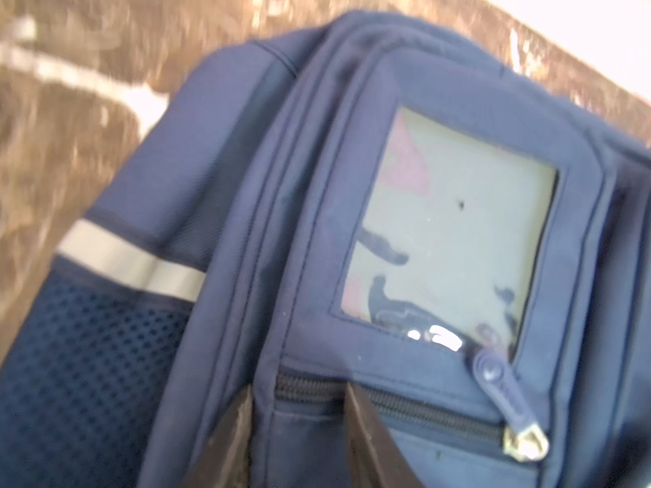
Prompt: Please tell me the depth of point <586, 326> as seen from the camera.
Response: about 0.126 m

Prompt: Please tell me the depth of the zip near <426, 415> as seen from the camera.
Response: about 0.102 m

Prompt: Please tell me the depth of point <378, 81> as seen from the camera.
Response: about 0.117 m

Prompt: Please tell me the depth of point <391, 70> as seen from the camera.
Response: about 0.120 m

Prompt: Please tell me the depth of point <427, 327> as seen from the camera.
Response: about 0.107 m

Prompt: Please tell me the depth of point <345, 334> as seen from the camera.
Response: about 0.098 m

